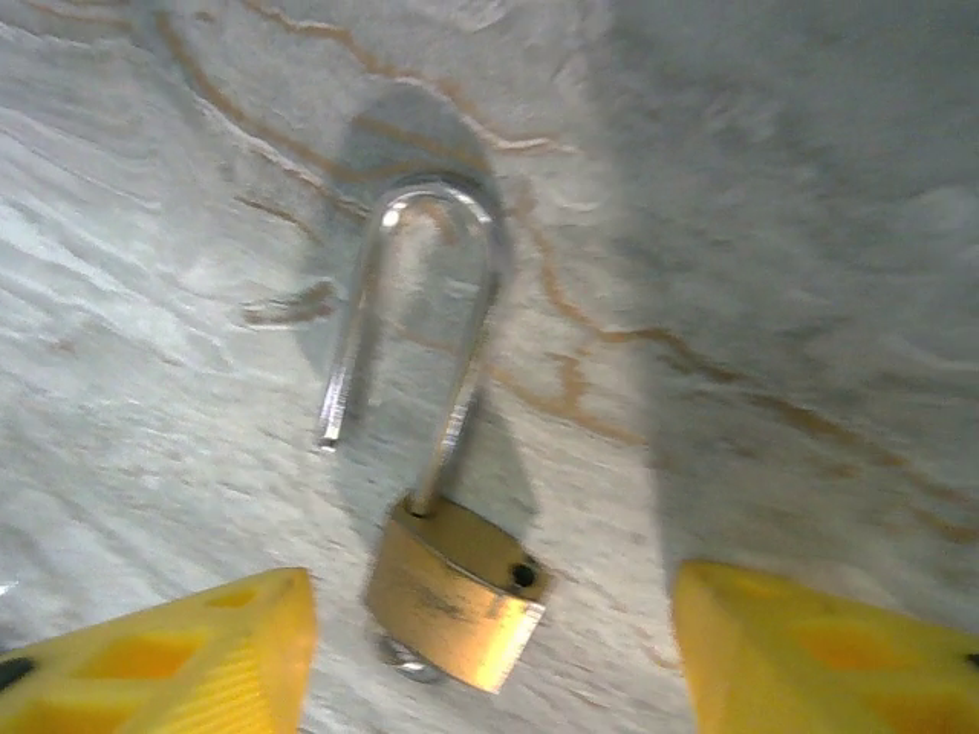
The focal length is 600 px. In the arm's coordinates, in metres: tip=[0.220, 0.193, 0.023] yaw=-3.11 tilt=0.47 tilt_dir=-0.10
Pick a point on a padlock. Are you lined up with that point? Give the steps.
Padlock: at (456, 592)
Going straight down, the gripper lands at: (502, 587)
Offset right in the picture ≈ -0.007 m
Offset up in the picture ≈ -0.003 m
Picture right, in the arm's axes = (cos(yaw), sin(yaw)) = (cos(-3.11), sin(-3.11)) = (-1.000, -0.032)
Picture up, in the arm's axes = (-sin(yaw), cos(yaw)) = (0.032, -1.000)
Move = offset right · picture right + offset up · picture up = -0.007 · (-1.000, -0.032) + (-0.003) · (0.032, -1.000) = (0.007, 0.003) m
Target = tip + move = (0.220, 0.193) + (0.007, 0.003) = (0.227, 0.196) m
Distance to move = √(0.007² + 0.003²) = 0.008 m
Lined up (within 0.02 m)? 0.008 < 0.02, so yes
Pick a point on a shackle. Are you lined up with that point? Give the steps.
Shackle: at (474, 210)
Going straight down, the gripper lands at: (502, 587)
Offset right in the picture ≈ -0.007 m
Offset up in the picture ≈ 0.056 m
Picture right, in the arm's axes = (cos(yaw), sin(yaw)) = (cos(-3.11), sin(-3.11)) = (-1.000, -0.032)
Picture up, in the arm's axes = (-sin(yaw), cos(yaw)) = (0.032, -1.000)
Move = offset right · picture right + offset up · picture up = -0.007 · (-1.000, -0.032) + 0.056 · (0.032, -1.000) = (0.009, -0.056) m
Target = tip + move = (0.220, 0.193) + (0.009, -0.056) = (0.229, 0.137) m
Distance to move = √(0.009² + (-0.056)²) = 0.057 m
Lined up (within 0.02 m)? 0.057 ≥ 0.02, so no
